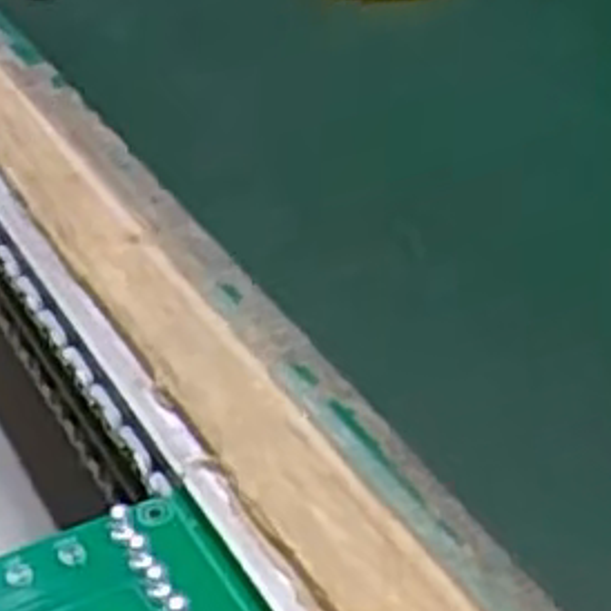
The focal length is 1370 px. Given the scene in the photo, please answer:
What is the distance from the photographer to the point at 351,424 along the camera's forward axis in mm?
319

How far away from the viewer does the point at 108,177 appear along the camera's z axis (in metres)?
0.41

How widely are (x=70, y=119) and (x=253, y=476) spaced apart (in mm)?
179

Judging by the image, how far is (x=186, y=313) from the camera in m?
0.35

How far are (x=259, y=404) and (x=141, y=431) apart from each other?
0.108ft

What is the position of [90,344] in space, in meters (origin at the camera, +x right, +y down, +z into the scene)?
(-0.057, 0.010, 0.361)

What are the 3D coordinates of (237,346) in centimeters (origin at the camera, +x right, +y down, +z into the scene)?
(-1.7, 1.0, 34.1)

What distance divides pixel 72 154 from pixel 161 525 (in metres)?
0.16

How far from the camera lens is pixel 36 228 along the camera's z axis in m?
0.40

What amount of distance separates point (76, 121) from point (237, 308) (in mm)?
122

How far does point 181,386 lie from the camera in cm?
33.6

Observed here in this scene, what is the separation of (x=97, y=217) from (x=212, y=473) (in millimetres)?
110

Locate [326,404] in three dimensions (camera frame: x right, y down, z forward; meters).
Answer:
(0.005, 0.024, 0.325)

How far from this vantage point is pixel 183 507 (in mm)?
314

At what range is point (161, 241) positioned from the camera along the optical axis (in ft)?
1.26

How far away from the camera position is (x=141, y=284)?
1.204ft

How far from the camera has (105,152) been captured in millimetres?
426
